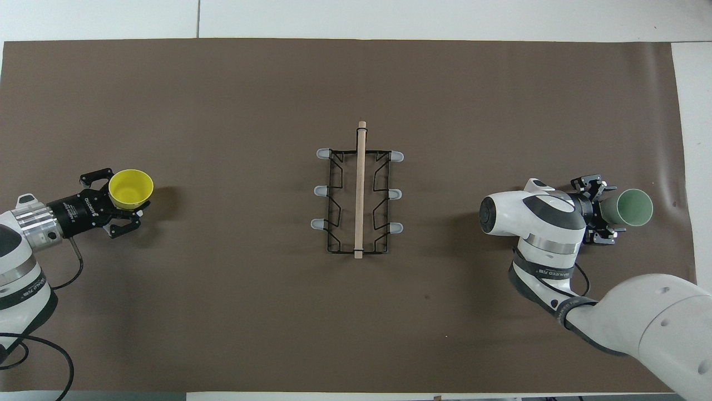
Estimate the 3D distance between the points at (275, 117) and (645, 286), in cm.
74.2
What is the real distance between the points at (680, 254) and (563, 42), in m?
0.545
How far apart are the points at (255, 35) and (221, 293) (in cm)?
59.8
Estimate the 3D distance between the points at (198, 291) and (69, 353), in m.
0.299
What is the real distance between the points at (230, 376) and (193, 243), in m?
0.295
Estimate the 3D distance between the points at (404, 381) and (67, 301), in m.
0.752
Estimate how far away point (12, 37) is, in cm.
91.3
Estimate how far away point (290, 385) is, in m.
0.813
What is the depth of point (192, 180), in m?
0.855
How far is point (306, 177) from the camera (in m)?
0.868
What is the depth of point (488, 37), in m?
0.903
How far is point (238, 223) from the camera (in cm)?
85.2
